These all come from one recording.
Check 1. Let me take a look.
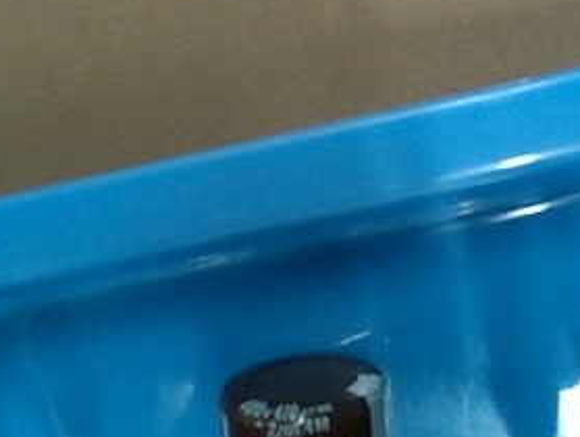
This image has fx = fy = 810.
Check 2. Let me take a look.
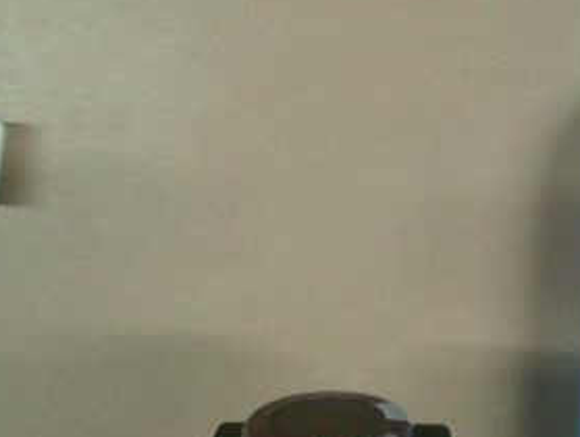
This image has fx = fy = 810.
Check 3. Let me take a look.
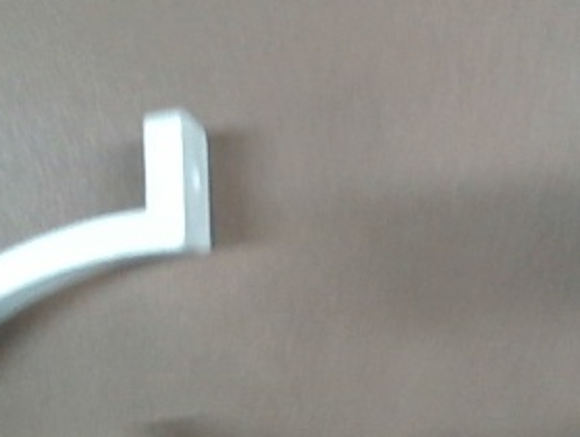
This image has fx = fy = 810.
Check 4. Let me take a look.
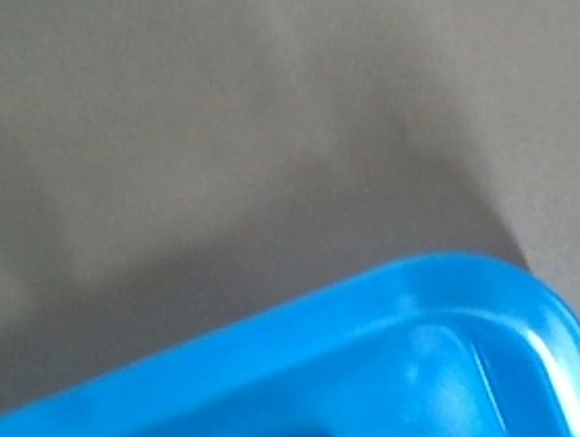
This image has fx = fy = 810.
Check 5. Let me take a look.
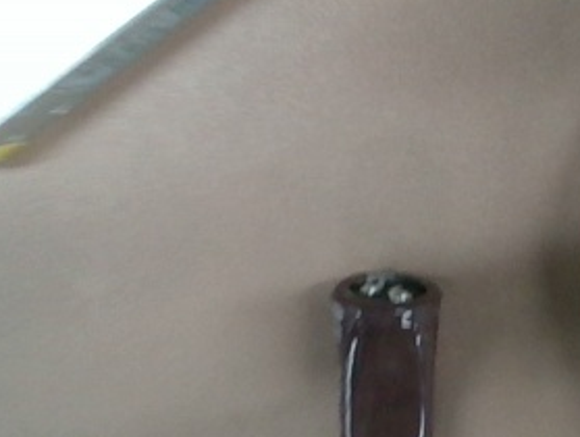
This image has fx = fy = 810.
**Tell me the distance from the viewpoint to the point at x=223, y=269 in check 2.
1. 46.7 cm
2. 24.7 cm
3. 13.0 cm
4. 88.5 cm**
2

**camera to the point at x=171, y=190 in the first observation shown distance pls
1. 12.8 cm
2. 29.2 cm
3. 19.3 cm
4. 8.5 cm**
1

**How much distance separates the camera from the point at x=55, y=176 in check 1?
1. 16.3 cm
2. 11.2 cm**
1

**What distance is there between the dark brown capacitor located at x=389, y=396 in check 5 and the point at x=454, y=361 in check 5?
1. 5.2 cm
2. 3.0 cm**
2

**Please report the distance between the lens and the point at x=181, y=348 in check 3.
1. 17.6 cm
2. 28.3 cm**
1

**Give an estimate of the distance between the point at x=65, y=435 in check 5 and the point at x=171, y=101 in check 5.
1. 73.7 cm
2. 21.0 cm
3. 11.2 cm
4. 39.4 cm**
3

